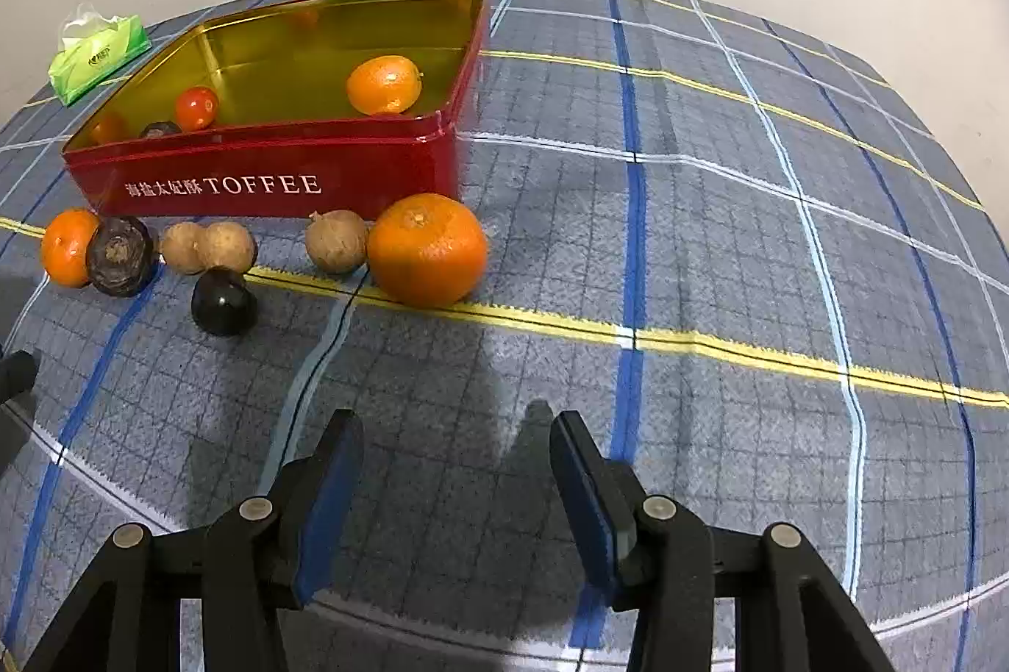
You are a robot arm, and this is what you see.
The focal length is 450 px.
When it comes to actual width, the wider of the dark round fruit at column 223, row 301 and the orange at column 427, row 245 is the orange.
The orange at column 427, row 245, as compared with the dark round fruit at column 223, row 301, is found further to the right in the image.
